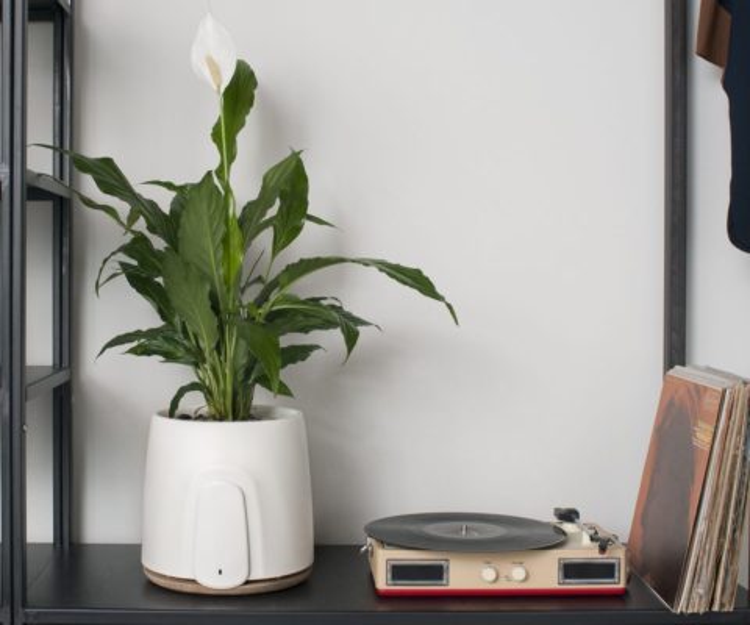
<question>How far does the camera sit from the record player @ column 492, row 555?
(A) 0.75 m (B) 1.29 m (C) 2.23 m (D) 3.86 m</question>
<answer>C</answer>
<question>I'd like the distance from the camera to the vinyl record sleeve @ column 672, row 482.
(A) 3.62 m (B) 9.19 m (C) 5.77 m (D) 2.28 m</question>
<answer>D</answer>
<question>Is the point at column 263, row 261 in front of the white ceramic pot @ column 228, row 503, as seen from the camera?
(A) Yes (B) No</question>
<answer>B</answer>
<question>What is the depth value of the green leaf @ column 378, row 264?
(A) 1.17 m (B) 2.24 m (C) 4.29 m</question>
<answer>B</answer>
<question>depth of the potted plant @ column 225, row 349
(A) 10.69 m (B) 4.93 m (C) 23.15 m (D) 2.28 m</question>
<answer>D</answer>
<question>Work out how far the point at column 75, row 314 is from the camera's viewpoint.
(A) 2.52 m (B) 1.20 m</question>
<answer>A</answer>
<question>Does the gap between the lens and the point at column 138, row 80 exceed 3.6 m?
(A) No (B) Yes</question>
<answer>A</answer>
